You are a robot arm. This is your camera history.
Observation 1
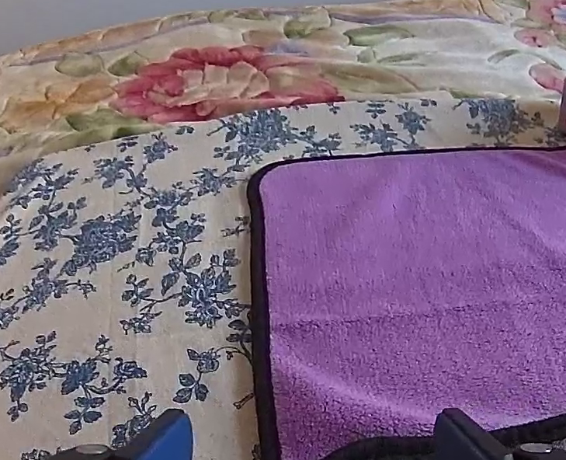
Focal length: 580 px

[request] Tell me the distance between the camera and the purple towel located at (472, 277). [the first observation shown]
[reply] Maybe 31.4 cm.
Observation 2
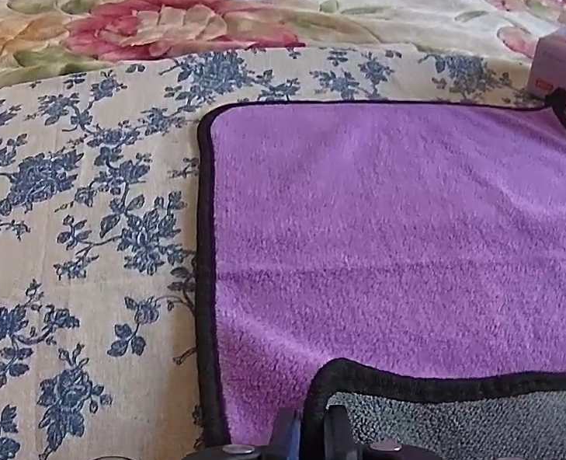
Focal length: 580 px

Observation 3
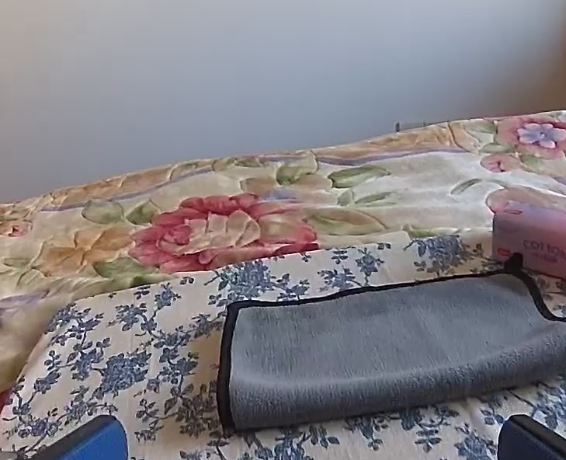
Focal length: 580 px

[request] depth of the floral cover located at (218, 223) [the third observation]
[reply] Around 86.5 cm.
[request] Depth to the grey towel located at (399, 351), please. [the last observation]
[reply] Depth: 46.8 cm.
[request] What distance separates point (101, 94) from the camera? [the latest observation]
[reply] Looks like 174.8 cm.
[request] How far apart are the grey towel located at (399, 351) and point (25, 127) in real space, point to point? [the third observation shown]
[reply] They're about 165.6 cm apart.
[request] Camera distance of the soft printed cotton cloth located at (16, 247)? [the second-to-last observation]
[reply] 28.7 cm from the camera.
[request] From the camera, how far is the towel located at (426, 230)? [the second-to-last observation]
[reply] Approximately 30.0 cm.
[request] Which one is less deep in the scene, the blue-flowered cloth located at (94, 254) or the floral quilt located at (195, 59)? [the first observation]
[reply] Closer: the blue-flowered cloth
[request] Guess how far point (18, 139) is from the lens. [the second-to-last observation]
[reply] Looks like 38.5 cm.
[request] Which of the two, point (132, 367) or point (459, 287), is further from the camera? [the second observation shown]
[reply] Point (459, 287) is further.
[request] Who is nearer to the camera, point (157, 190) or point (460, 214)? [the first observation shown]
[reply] Point (460, 214) sits closer.
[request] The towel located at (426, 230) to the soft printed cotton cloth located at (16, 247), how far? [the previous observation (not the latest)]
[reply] I get 21.9 cm.
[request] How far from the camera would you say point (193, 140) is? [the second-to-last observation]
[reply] About 38.0 cm from the camera.
